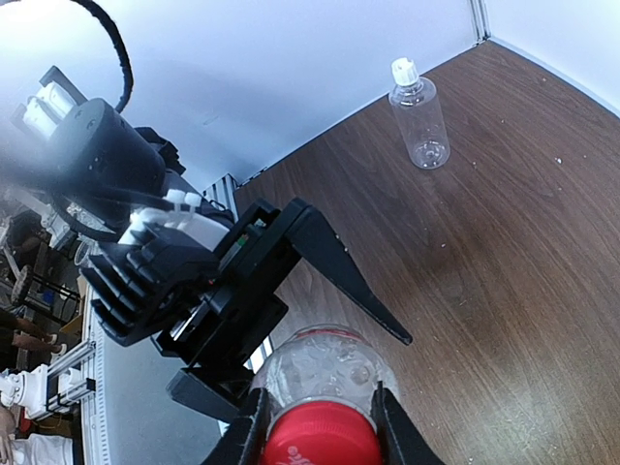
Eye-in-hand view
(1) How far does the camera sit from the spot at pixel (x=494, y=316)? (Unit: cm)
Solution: I'd estimate 35.0 cm.
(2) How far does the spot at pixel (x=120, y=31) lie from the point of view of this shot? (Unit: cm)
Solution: It's about 43.5 cm away.
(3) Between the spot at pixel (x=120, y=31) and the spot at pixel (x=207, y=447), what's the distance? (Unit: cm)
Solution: Around 70.8 cm, point to point.
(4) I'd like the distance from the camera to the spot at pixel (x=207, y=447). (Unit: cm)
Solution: The camera is 41.5 cm from the spot at pixel (x=207, y=447).
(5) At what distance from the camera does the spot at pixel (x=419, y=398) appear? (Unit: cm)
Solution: Approximately 34.2 cm.
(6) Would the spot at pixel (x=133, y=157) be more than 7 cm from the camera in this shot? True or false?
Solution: true
